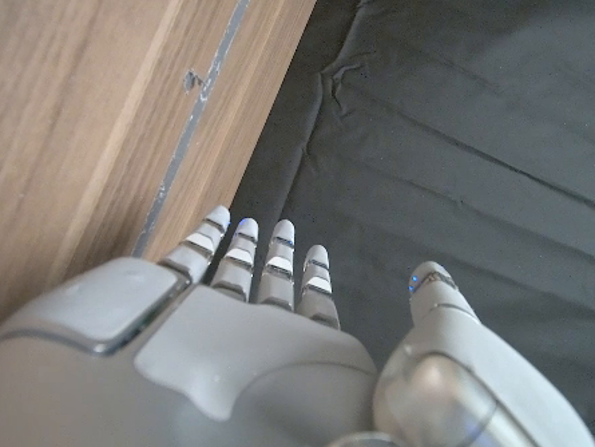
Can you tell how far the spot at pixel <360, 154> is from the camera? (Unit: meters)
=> Maybe 0.504 meters.
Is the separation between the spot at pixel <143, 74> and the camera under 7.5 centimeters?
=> No
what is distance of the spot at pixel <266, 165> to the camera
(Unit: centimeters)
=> 49.9 centimeters, roughly.
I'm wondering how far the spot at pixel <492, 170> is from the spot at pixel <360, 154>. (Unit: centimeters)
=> Close to 23.2 centimeters.
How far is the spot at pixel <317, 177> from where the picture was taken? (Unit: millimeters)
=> Roughly 501 millimeters.
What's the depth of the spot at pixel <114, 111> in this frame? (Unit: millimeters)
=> 151 millimeters.
